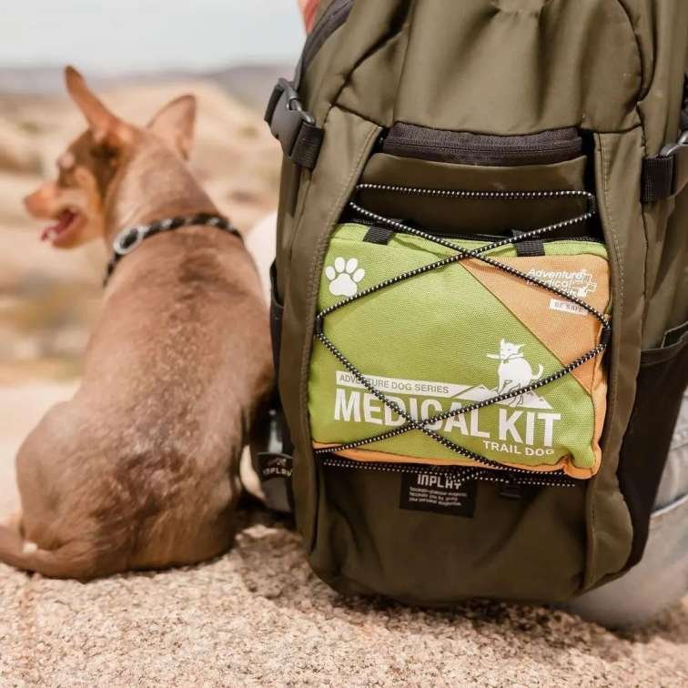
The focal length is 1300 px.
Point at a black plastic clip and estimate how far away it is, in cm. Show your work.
Position in the image: (293, 126)
Edges: (277, 83), (312, 168)
Size in the image = sqrt((312 - 277)**2 + (168 - 83)**2) = 92 px
Actual size ~ 6.1 cm
Distance = focal length * actual size / size in the image = 1300 * 6.1 / 92 = 86.2 cm
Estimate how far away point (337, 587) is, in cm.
93.7
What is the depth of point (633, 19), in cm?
82.0
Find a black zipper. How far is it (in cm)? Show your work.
Position in the image: (480, 237)
Edges: (345, 220), (603, 242)
Size in the image = sqrt((603 - 345)**2 + (242 - 220)**2) = 259 px
Actual size ~ 16.9 cm
Distance = focal length * actual size / size in the image = 1300 * 16.9 / 259 = 84.8 cm
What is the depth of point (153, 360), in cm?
100.5
